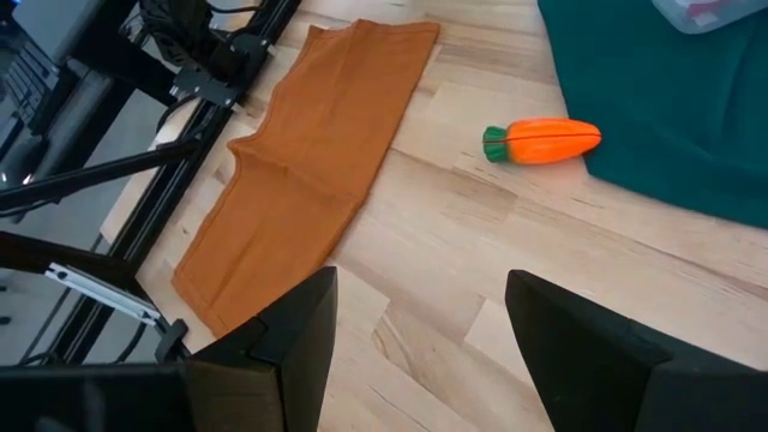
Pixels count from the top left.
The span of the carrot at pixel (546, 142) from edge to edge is 4 centimetres.
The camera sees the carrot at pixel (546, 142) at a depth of 31 centimetres.
